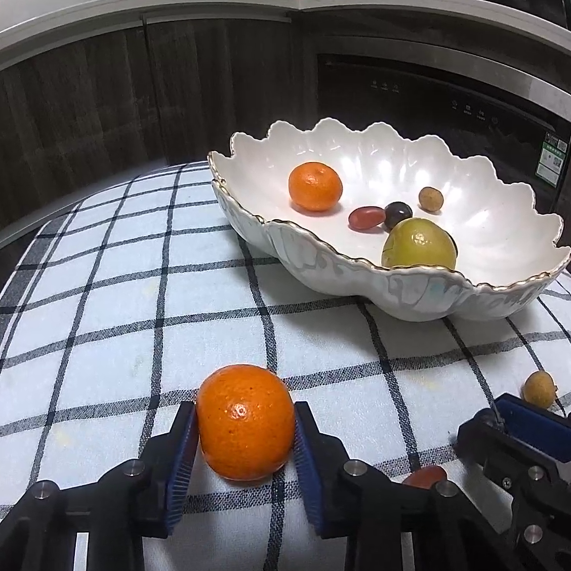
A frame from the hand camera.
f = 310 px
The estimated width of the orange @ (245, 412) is 3cm.
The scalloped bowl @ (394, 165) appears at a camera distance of 27cm.
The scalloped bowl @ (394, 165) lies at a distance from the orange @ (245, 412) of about 31cm.
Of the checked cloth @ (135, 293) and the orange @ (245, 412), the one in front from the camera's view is the orange.
